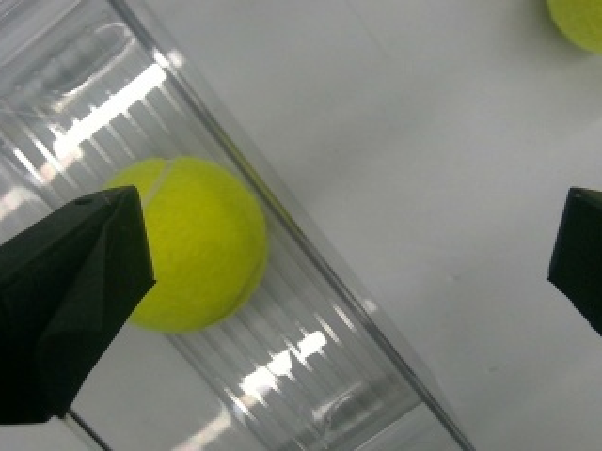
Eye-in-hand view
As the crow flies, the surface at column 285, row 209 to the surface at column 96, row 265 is 13 centimeters.
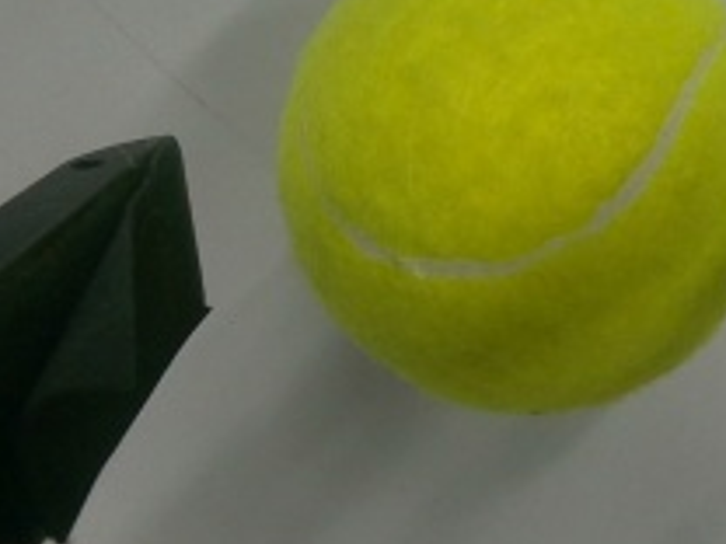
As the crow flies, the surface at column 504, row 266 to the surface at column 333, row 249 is 2 centimeters.
